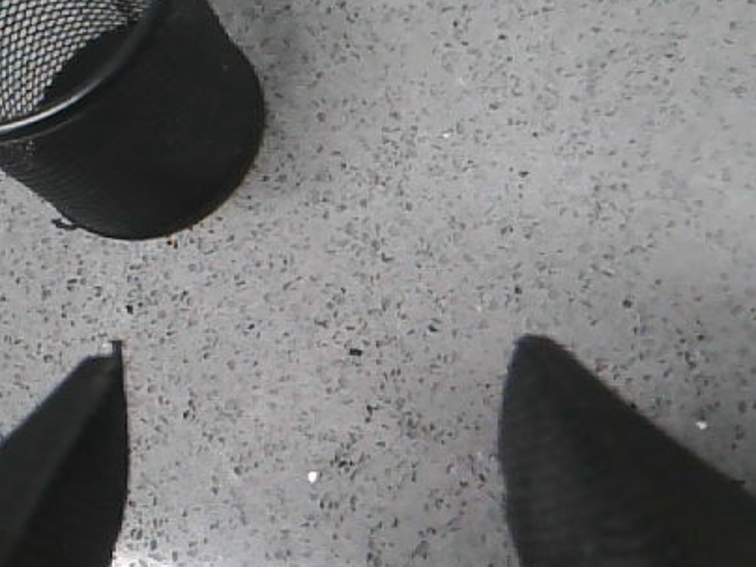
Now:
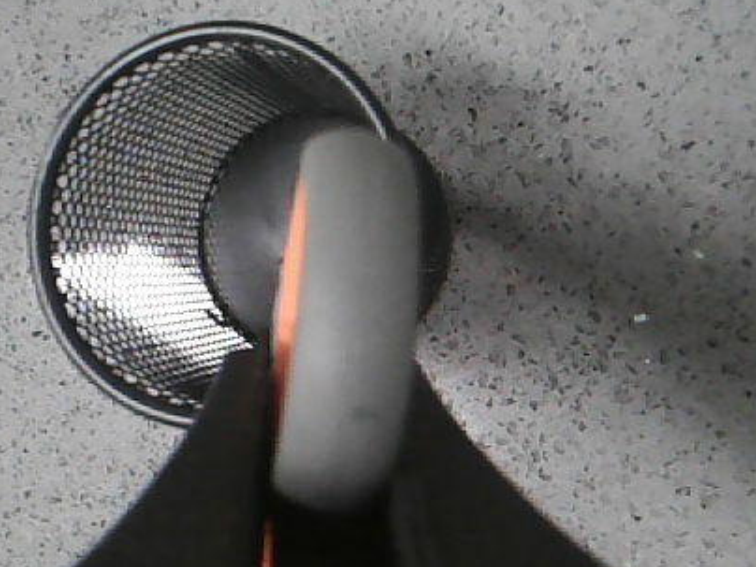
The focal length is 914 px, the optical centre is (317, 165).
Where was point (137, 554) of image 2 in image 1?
on the gripper
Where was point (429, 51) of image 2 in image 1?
out of view
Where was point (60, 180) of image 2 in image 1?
out of view
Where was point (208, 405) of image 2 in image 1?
on the gripper
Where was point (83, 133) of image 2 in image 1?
out of view
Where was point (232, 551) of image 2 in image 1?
on the gripper
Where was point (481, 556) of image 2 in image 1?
on the gripper
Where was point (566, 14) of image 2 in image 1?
out of view
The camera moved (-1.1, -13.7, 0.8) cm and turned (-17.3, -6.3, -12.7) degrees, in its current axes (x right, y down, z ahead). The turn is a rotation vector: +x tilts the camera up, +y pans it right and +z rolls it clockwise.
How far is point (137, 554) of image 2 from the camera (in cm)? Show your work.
In image 1: it moves with the camera, so can't triangulate
Depth by eye ≈ 7.1 cm
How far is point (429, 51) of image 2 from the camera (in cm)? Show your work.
In image 1: out of view, so can't triangulate
Depth by eye ≈ 29.0 cm
